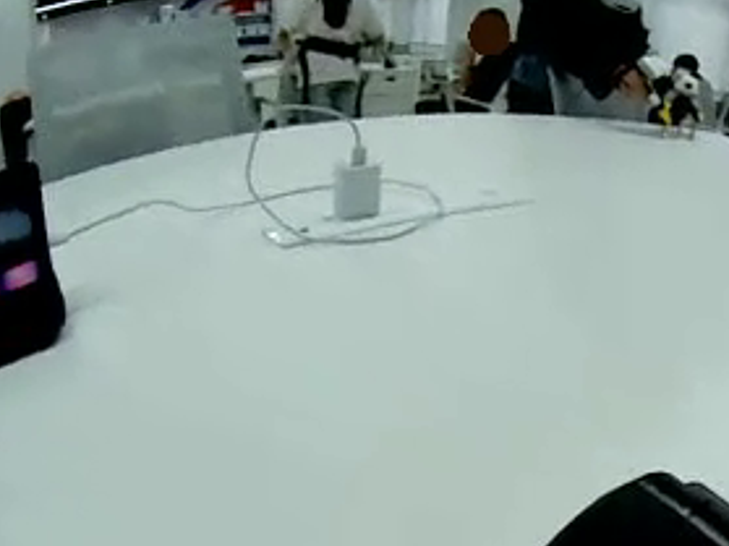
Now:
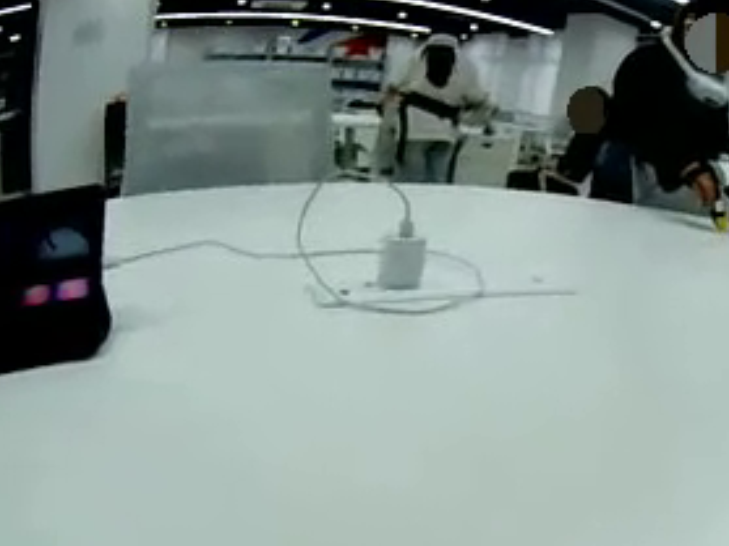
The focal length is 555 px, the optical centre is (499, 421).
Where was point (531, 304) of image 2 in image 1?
[492, 217]
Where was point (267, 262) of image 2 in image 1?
[212, 216]
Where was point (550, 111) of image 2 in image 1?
[446, 38]
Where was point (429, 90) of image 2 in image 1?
[327, 32]
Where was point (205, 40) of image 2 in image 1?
[89, 23]
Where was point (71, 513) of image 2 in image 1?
[78, 514]
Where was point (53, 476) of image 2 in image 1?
[45, 479]
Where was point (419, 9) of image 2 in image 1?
out of view
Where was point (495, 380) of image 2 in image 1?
[483, 292]
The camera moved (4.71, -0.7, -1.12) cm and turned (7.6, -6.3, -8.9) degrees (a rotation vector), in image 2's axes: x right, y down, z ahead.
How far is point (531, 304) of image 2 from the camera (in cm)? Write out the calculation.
Same point in image 1: (492, 217)
Lens distortion: too large to triangulate
Estimated depth ≈ 57.7 cm
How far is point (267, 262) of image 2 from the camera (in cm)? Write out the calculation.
Same point in image 1: (212, 216)
Lens distortion: too large to triangulate
Estimated depth ≈ 56.4 cm
